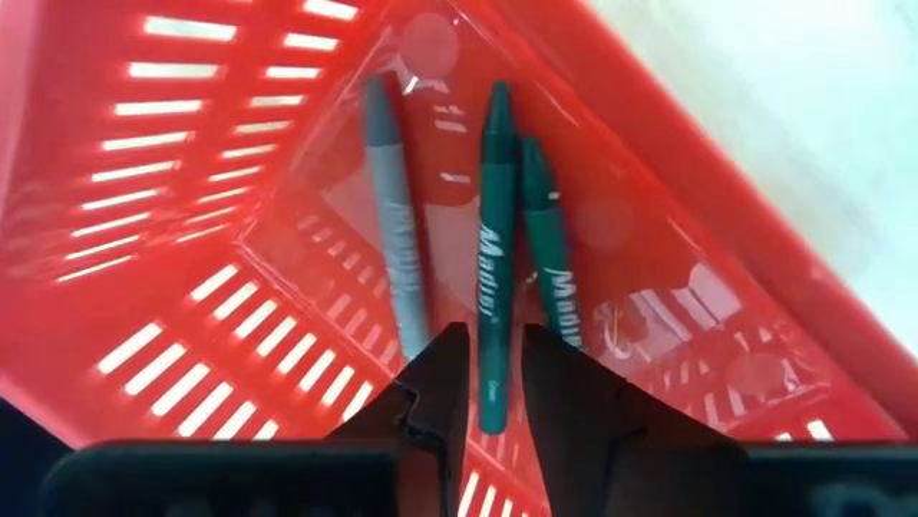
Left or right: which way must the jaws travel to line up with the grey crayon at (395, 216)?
Left
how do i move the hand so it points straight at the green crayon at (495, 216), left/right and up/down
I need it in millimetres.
2 mm left, 32 mm up
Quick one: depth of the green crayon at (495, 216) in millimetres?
Around 93 mm
